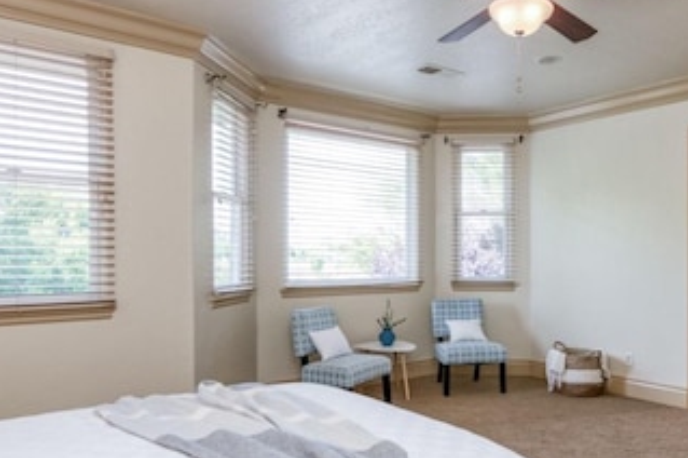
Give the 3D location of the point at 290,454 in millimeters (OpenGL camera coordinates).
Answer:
(-141, -610, -1661)

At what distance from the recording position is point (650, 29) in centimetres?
389

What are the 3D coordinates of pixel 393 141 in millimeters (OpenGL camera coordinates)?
(501, 805, -6123)

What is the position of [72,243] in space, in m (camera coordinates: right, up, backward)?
(-1.52, -0.10, -3.77)

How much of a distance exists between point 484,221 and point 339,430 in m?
4.76

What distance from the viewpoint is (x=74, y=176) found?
12.5 ft

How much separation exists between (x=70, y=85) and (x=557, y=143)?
4182mm

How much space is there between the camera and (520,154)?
6.31 meters

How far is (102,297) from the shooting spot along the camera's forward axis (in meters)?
3.81

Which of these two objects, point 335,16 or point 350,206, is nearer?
point 335,16

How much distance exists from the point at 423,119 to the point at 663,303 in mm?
2812

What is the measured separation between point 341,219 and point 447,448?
4.17 metres

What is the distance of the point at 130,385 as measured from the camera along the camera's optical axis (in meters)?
3.85

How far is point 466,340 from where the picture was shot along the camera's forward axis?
228 inches

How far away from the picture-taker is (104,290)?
3.82m

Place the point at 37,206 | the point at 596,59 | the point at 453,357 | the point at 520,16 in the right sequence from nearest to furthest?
1. the point at 520,16
2. the point at 37,206
3. the point at 596,59
4. the point at 453,357

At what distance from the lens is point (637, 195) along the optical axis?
5256mm

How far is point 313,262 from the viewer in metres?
5.63

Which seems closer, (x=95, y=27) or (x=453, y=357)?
(x=95, y=27)

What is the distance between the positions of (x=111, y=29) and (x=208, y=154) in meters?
0.90

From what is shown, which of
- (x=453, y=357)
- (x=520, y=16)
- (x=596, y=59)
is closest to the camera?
(x=520, y=16)

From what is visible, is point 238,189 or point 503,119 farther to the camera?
point 503,119

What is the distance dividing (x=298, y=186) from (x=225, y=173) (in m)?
0.92
